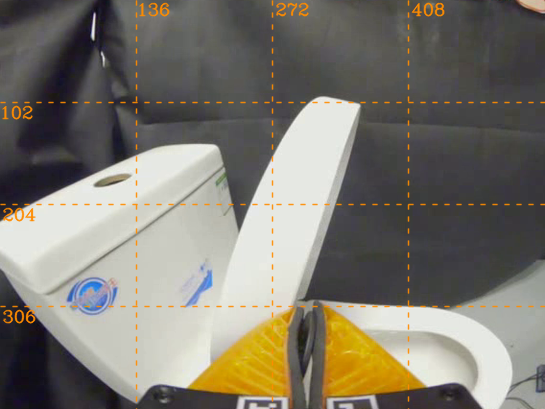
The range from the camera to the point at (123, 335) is 26.4 cm.
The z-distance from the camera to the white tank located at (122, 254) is 26.9 cm.
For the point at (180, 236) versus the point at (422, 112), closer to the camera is the point at (180, 236).
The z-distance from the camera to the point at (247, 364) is 9.6 cm.
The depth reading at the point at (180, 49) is 55.1 cm.
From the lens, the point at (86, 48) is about 45.8 cm away.
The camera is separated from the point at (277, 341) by 11.1 cm.
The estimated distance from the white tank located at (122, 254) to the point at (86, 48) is 49.0 cm.
